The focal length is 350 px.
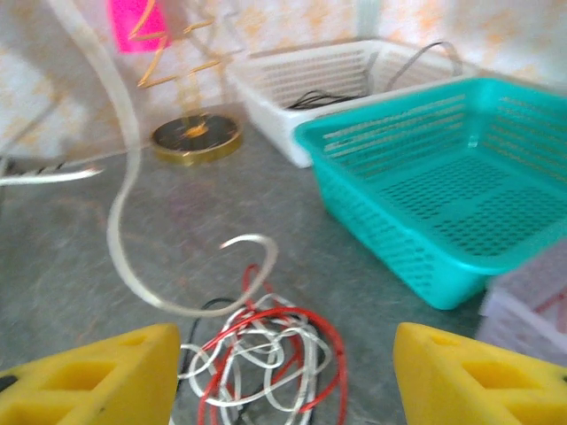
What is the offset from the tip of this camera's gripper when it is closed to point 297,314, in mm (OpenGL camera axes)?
(9, -58, -213)

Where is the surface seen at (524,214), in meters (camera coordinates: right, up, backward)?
(0.289, -0.006, -0.419)

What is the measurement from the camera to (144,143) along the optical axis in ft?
1.99

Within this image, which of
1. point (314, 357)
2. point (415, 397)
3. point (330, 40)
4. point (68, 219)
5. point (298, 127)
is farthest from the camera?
point (330, 40)

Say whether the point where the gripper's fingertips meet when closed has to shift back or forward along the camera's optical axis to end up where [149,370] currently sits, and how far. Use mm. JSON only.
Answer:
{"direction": "back", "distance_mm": 20}

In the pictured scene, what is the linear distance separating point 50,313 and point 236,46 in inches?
21.59

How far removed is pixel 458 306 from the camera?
323 millimetres

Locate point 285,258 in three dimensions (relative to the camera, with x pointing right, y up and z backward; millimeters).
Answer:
(-2, -54, -380)

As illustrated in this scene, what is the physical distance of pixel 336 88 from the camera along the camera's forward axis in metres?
0.70

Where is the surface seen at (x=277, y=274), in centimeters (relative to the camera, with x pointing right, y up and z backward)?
(-1.0, -6.8, -36.2)

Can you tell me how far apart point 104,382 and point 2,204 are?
55.7 cm

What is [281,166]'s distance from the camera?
1.746 ft

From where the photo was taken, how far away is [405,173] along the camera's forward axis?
494mm

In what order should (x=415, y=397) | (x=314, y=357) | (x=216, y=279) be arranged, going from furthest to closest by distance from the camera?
(x=216, y=279), (x=314, y=357), (x=415, y=397)

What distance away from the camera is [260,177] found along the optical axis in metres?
0.51

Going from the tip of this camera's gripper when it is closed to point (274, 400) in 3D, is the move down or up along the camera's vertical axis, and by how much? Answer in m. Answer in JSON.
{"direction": "down", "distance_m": 0.109}

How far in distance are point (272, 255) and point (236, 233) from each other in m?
0.06

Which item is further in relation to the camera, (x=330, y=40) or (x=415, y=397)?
(x=330, y=40)

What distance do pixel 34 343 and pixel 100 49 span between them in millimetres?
473

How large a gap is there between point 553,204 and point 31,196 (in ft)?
2.32

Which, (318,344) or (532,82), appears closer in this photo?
(318,344)

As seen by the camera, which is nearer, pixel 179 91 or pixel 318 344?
pixel 318 344

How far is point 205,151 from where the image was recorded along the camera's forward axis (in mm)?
540

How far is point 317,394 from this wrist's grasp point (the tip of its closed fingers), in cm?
20.5

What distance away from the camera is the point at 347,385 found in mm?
271

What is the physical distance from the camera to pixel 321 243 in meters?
0.40

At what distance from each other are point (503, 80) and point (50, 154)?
0.76 m
